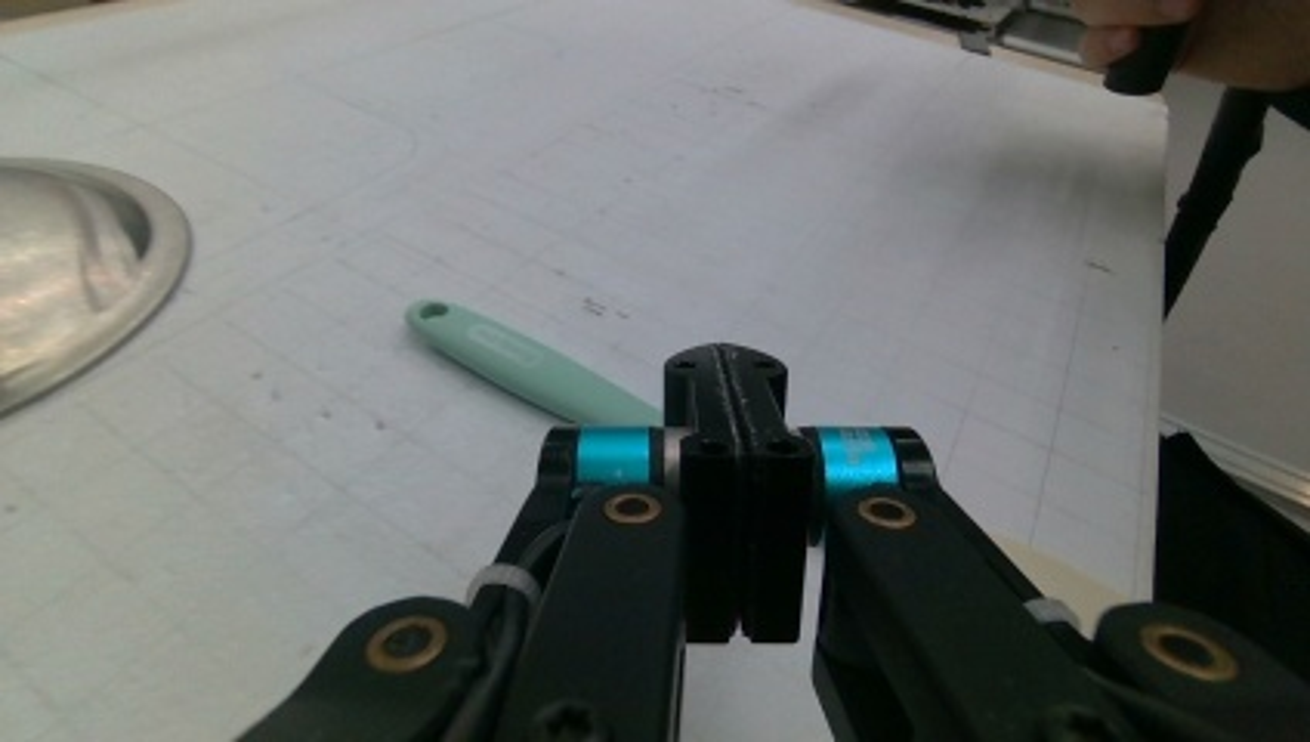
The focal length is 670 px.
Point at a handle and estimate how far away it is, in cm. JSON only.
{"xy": [532, 372], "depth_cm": 17.9}
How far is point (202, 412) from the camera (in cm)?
16.7
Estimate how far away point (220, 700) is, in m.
0.120
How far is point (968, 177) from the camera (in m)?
0.310
